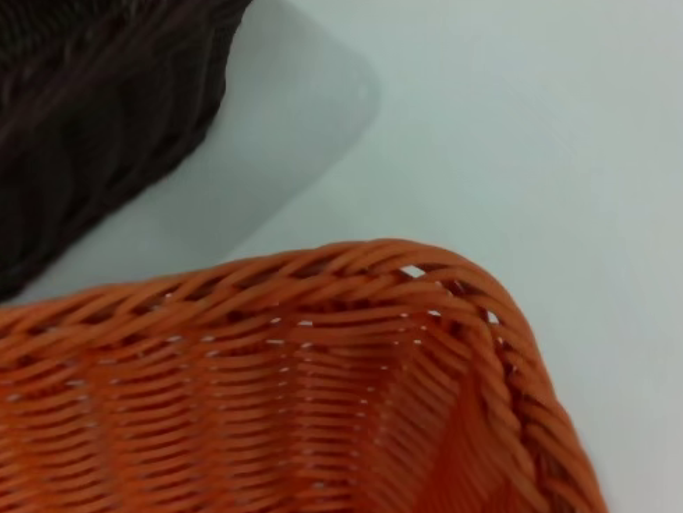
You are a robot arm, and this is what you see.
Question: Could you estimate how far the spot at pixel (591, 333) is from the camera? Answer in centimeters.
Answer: 31.0

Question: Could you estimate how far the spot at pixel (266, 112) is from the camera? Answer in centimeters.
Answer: 36.1

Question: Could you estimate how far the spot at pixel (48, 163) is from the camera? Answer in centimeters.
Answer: 27.0

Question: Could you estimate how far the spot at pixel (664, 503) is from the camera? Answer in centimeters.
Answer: 27.9

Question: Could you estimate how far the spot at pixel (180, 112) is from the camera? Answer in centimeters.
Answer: 31.5

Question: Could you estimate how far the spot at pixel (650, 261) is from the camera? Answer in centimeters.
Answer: 32.6

